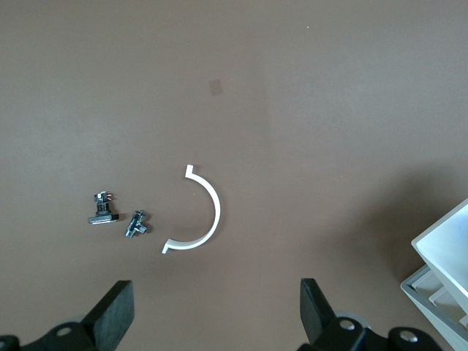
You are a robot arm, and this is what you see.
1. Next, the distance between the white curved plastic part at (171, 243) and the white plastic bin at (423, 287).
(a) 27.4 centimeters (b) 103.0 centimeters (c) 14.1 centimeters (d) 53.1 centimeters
(d)
